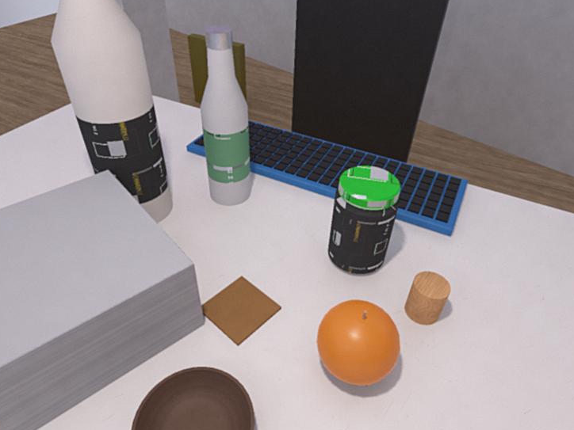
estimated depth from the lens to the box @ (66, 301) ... 13.2 in
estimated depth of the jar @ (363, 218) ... 17.0 in
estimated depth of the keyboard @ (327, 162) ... 25.5 in
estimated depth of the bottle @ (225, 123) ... 19.7 in
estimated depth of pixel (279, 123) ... 108.6 in
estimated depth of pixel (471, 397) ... 15.1 in
